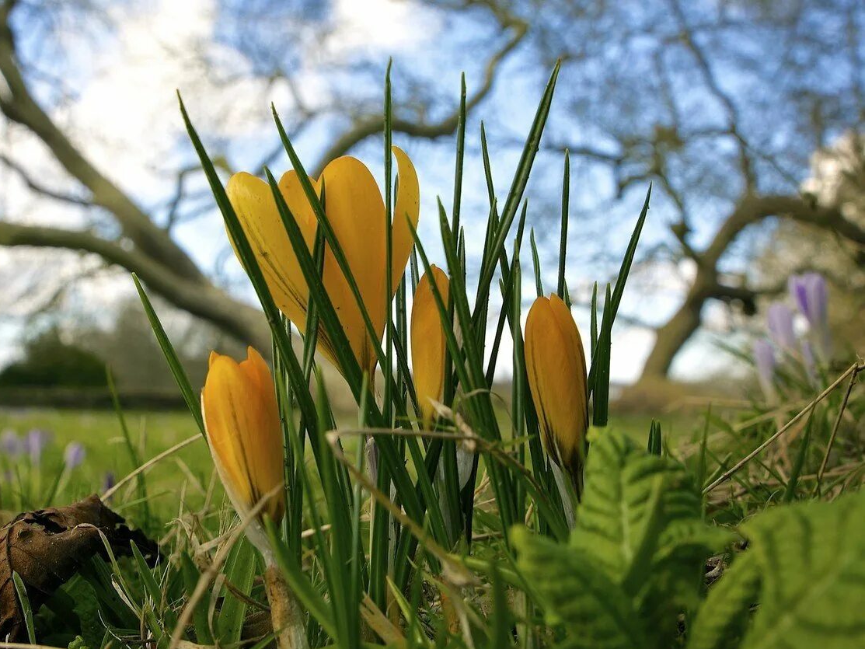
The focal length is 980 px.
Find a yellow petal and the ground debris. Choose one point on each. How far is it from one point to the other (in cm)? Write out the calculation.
Yellow petal: pixel (357, 249), depth ≈ 16.8 cm
Ground debris: pixel (41, 563), depth ≈ 20.5 cm
Offset across the image ≈ 9.1 cm
Depth offset = 20.5 − 16.8 = 3.7 cm
Total distance = √(offset across the image² + depth offset²) = √(9.1² + 3.7²) = 9.8 cm
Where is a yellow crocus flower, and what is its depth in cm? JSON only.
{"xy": [350, 232], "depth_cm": 16.7}
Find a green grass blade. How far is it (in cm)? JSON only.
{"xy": [172, 358], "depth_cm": 18.2}
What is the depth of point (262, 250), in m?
0.169
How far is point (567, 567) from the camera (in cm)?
13.3
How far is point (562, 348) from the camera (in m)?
0.162
